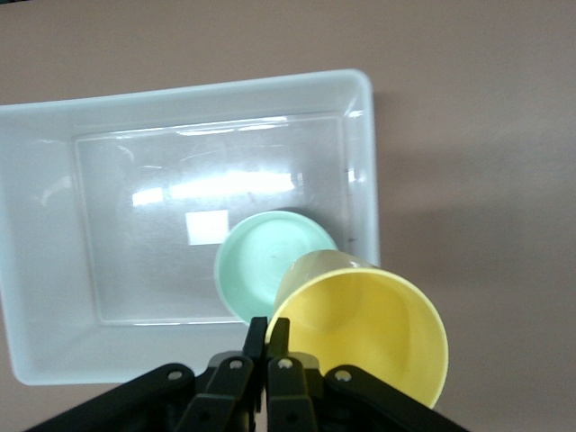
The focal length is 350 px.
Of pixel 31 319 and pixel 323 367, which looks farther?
pixel 31 319

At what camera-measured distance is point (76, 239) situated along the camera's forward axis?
1.251 feet

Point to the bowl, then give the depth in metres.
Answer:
(260, 260), 0.373 metres

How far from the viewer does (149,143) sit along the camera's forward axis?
0.370 m

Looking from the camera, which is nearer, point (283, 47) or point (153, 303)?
point (283, 47)

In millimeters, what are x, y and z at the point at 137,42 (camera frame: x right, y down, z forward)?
(-160, -184, 360)

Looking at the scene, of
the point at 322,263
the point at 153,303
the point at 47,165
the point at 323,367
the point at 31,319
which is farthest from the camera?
the point at 153,303

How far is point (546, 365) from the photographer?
1.193 ft

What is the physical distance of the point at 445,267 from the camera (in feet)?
1.184

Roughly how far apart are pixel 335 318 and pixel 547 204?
0.873ft

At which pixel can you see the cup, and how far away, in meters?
[361, 325], 0.220 meters

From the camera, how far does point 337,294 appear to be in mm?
230

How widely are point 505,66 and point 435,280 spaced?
0.221 meters

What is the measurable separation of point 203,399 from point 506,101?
37.5cm

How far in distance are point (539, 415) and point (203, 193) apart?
0.430 metres

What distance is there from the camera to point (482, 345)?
0.367 meters

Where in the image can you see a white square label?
[207,226]

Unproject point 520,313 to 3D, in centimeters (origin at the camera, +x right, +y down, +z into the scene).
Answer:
(23.9, 9.8, 36.0)

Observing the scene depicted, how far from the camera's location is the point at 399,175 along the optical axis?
1.160 ft

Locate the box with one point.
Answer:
[44, 224]

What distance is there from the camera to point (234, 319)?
388 mm
